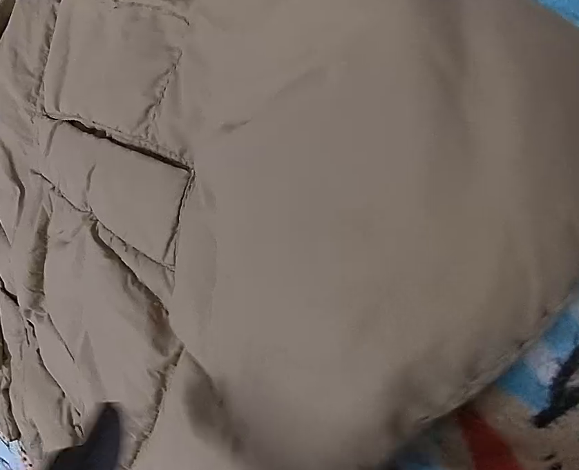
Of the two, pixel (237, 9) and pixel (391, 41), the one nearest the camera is pixel (391, 41).
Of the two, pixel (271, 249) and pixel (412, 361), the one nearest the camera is pixel (412, 361).
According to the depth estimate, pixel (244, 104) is 10.7 cm from the camera.
